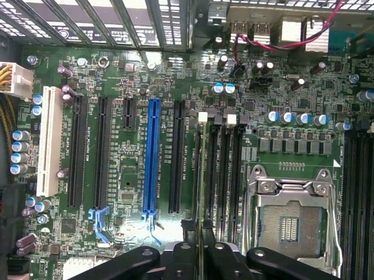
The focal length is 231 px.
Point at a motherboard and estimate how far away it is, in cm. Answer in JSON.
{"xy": [128, 76], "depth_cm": 19.1}
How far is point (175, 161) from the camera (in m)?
0.188
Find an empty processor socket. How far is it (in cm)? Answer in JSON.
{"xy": [292, 218], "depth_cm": 18.7}
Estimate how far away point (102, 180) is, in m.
0.188
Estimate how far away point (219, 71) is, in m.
0.192
